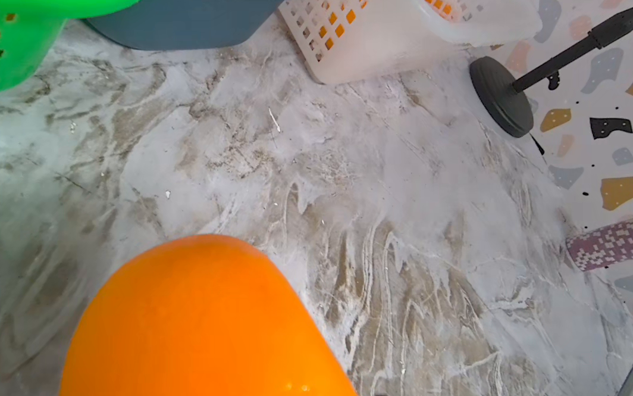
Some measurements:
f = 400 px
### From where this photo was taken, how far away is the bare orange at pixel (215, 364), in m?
0.070 meters

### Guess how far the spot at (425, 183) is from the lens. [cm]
39.3 centimeters

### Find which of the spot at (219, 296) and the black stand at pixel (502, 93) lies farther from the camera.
the black stand at pixel (502, 93)

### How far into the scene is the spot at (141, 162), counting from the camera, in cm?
19.8 centimeters

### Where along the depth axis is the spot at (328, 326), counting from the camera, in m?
0.249 meters

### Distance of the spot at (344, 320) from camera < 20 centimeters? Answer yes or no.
no

